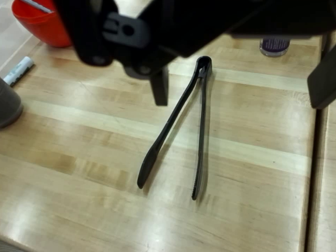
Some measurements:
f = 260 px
How far into the scene is the point at (211, 143), counting from the camera? Tell me briefly.
Close to 26.4 centimeters.
What distance is the point at (187, 194) from the camera at? Answer in a sentence.
The point at (187, 194) sits about 24.3 centimeters away.
Of the point at (200, 192) and the point at (159, 111), which has the smaller depth? Tell me briefly.
The point at (200, 192), it seems.
The point at (320, 239) and the point at (204, 186): how much farther off is the second one? Tell me briefly.
About 4.5 centimeters further away.
